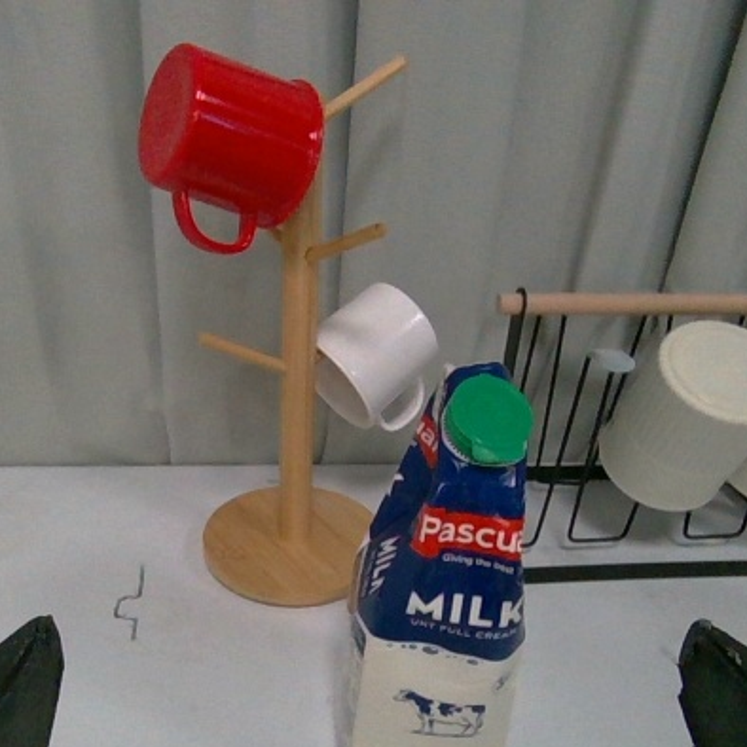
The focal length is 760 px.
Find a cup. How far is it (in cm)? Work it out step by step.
Pixel: (378, 346)
Opposite edges: (331, 407), (424, 315)
Apparent size = sqrt((424 - 331)**2 + (407 - 315)**2) = 131 px
Real size ~ 8.3 cm
Depth = focal length * real size / apparent size = 760 * 8.3 / 131 = 48.2 cm
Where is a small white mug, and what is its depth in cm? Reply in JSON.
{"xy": [698, 406], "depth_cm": 40.6}
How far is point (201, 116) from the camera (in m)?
0.33
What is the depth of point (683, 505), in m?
0.47
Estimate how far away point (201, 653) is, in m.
0.44
